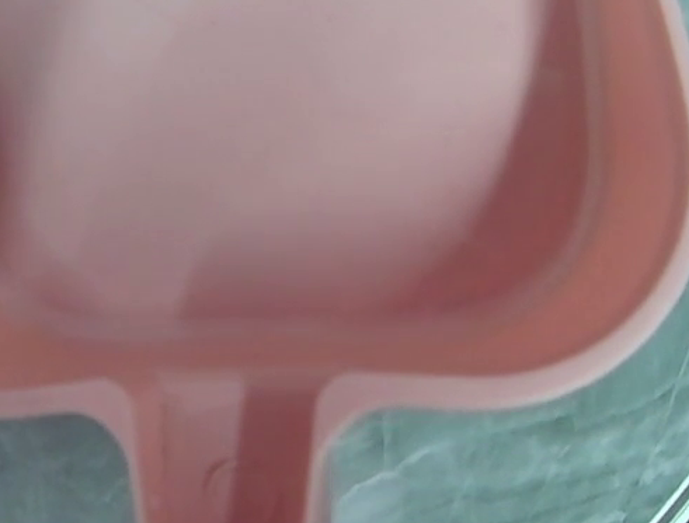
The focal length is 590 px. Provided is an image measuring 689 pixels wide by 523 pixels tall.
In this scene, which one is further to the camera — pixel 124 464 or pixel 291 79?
pixel 124 464

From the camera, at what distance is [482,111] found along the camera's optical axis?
112 mm

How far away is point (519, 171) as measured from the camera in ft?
0.369

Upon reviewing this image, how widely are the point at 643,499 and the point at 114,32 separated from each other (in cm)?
19.0

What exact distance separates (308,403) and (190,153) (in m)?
0.060

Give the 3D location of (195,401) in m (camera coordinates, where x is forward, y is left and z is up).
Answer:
(0.067, 0.017, -0.016)

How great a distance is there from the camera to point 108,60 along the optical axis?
104 mm

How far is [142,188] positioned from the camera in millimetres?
109

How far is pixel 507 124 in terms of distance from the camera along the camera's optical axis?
0.368 ft

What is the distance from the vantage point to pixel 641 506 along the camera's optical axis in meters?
0.157

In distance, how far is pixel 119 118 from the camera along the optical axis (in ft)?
0.350

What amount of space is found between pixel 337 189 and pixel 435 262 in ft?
0.076

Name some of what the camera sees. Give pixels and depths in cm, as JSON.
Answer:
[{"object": "dustpan", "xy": [264, 152], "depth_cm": 11.0}]

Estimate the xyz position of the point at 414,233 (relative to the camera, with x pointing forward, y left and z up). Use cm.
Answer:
(11.3, -1.4, 0.5)

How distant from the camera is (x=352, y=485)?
0.477ft

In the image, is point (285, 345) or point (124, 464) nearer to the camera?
point (285, 345)

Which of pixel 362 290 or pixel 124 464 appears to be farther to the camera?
pixel 124 464

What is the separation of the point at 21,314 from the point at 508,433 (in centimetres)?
11.8
